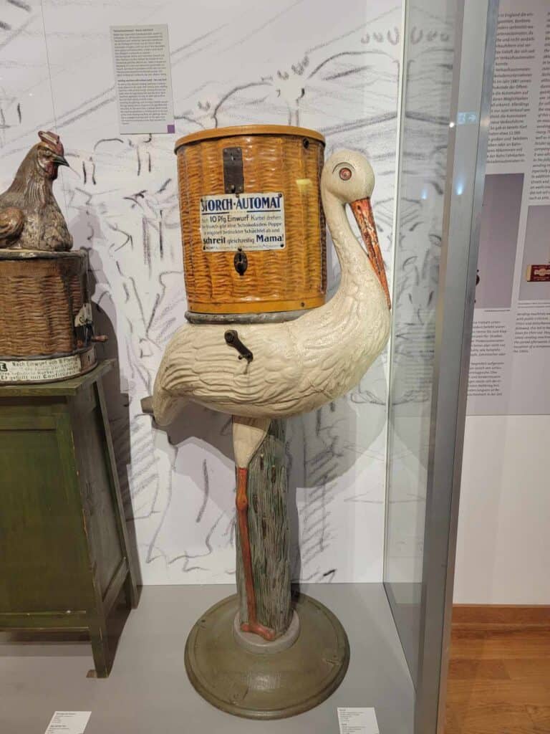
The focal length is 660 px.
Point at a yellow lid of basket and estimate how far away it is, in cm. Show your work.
Position in the image: (248, 130)
Edges: (177, 141), (321, 133)
Size in pixels = √((321 − 177)² + (141 − 133)²) = 144 px
Real size ≈ 34.0 cm
Depth = focal length × real size ÷ size in pixels = 660 × 34.0 ÷ 144 = 155.8 cm
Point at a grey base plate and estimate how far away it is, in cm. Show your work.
Position in the image: (266, 671)
Edges: (186, 667), (349, 659)
Size in pixels = √((349 − 186)² + (667 − 659)²) = 163 px
Real size ≈ 48.3 cm
Depth = focal length × real size ÷ size in pixels = 660 × 48.3 ÷ 163 = 195.6 cm
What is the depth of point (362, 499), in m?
2.28
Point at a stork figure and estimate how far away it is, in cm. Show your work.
Position in the image: (286, 348)
Edges: (243, 628), (371, 169)
Size in pixels = √((371 − 243)² + (628 − 169)²) = 477 px
Real size ≈ 118.4 cm
Depth = focal length × real size ÷ size in pixels = 660 × 118.4 ÷ 477 = 163.8 cm
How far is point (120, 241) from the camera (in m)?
2.08
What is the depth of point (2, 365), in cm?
178.2
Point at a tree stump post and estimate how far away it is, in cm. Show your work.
Position in the image: (268, 534)
Edges: (271, 421), (276, 637)
Size in pixels = √((276 − 271)² + (637 − 421)²) = 216 px
Real size ≈ 62.1 cm
Depth = focal length × real size ÷ size in pixels = 660 × 62.1 ÷ 216 = 189.8 cm
